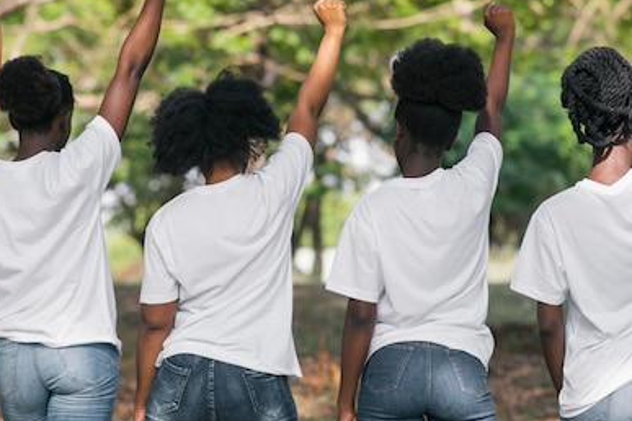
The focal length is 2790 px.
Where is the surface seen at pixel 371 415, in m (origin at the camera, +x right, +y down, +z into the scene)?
(0.17, 0.61, 8.37)

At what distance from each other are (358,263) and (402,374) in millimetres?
394

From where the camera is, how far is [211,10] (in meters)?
35.8

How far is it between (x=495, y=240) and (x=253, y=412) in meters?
54.7

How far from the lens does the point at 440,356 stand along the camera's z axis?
8.25 metres

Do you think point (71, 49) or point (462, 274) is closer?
point (462, 274)

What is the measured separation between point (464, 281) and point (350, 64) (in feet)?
98.4

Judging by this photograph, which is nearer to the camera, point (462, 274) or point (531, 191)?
point (462, 274)

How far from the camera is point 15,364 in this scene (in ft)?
27.5

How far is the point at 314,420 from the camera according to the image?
65.9 feet

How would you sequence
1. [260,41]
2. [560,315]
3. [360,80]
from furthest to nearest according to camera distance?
1. [360,80]
2. [260,41]
3. [560,315]

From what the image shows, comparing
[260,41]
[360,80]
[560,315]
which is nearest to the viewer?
[560,315]

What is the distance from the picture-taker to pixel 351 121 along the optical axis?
5254cm

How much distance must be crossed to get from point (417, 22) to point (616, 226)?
23400 mm

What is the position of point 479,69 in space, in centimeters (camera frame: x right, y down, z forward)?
(51, -45, 880)

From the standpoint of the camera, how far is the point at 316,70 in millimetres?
9178

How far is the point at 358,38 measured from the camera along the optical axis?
3478 centimetres

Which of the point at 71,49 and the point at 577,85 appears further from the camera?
the point at 71,49

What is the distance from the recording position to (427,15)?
32.0 m

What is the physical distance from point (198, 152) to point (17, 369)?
2.81ft

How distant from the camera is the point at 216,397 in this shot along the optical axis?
8000 mm

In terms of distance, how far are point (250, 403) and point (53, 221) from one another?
0.91 metres

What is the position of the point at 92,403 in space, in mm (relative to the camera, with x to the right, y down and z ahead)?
(-669, 579, 8339)
